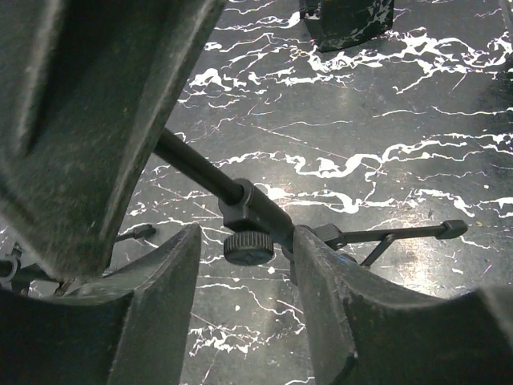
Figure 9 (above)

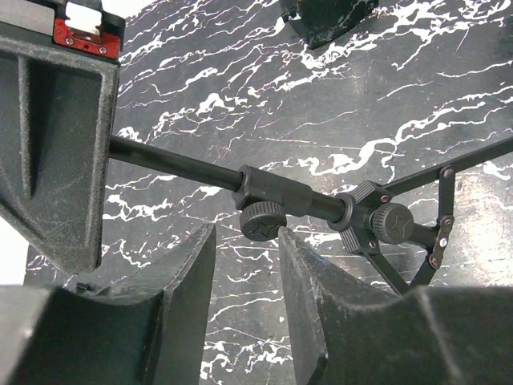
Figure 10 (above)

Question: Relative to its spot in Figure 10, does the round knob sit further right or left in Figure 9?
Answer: Left.

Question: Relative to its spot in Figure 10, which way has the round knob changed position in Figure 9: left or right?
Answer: Left.

